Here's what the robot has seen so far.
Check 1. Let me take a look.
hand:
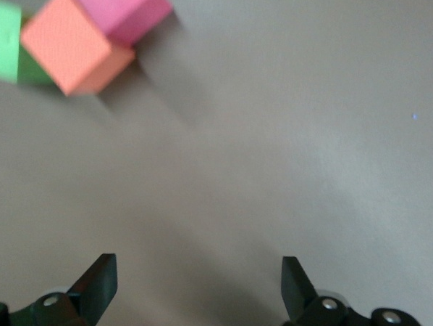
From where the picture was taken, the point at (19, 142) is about 13.1 inches away.
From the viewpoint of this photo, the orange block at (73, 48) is 9.4 inches away.
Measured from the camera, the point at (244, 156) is 12.6 inches away.
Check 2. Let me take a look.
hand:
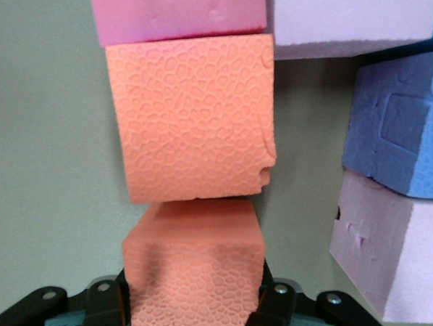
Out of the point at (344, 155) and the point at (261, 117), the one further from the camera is the point at (344, 155).
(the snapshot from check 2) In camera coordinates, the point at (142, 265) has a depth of 4.5 inches.
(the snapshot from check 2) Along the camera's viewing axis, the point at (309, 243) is 7.3 inches out.
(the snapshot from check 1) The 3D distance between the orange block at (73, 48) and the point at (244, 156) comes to 7.7 inches.
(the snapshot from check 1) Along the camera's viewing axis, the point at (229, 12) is 11.0 inches out.
